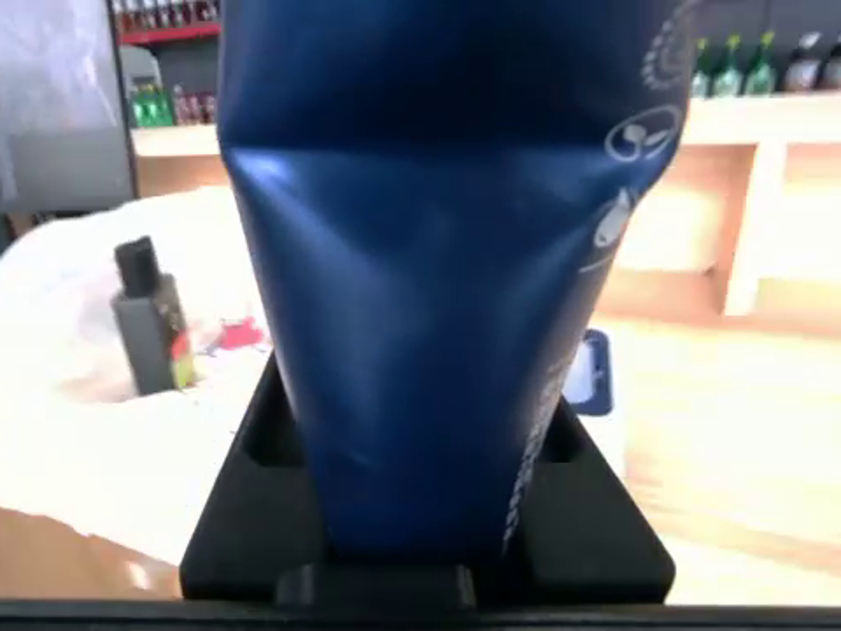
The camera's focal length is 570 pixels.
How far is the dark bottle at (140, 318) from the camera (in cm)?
48.2
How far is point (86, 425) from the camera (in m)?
0.399
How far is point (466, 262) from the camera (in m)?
0.047
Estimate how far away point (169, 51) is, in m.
2.165
